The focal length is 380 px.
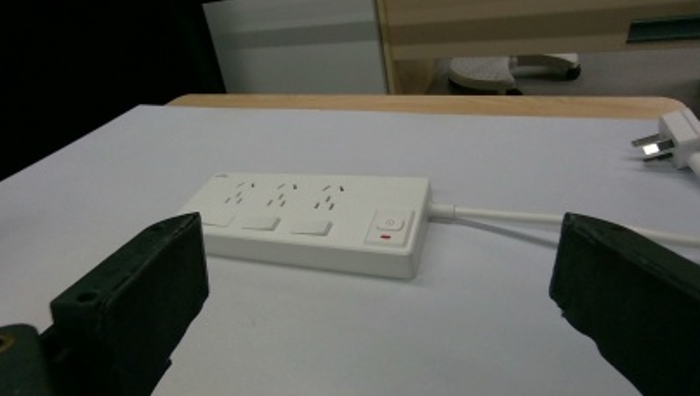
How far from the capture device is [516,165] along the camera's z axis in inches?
13.17

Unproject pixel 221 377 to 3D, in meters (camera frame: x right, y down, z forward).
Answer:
(-0.076, 0.107, 0.221)

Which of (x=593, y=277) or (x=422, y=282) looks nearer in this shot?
(x=593, y=277)

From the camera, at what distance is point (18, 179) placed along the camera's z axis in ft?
1.723

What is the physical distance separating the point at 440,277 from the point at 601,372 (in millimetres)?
98

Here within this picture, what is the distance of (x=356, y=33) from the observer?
1.547 m

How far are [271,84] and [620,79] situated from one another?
164.4 centimetres

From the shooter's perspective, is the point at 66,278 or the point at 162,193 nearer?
the point at 66,278

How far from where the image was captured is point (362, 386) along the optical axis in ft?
0.664

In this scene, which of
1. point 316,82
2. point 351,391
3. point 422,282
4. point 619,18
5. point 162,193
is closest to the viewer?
point 351,391

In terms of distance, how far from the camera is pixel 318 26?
1.588m

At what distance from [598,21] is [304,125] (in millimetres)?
1259

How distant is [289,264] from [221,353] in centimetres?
7.9

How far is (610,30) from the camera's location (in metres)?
1.250

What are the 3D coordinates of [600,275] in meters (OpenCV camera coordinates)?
(0.051, 0.016, 0.077)

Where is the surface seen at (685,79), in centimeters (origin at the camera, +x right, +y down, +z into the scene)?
(145.3, -51.6, 165.9)

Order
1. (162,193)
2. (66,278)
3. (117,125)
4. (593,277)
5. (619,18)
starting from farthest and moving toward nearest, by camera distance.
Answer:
(619,18)
(117,125)
(162,193)
(66,278)
(593,277)

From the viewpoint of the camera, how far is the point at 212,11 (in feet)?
5.704

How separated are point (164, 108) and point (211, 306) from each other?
515mm

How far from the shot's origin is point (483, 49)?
144.1 cm

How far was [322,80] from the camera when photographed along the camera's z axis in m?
1.727

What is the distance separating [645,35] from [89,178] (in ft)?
5.019

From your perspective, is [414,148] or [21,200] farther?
[21,200]
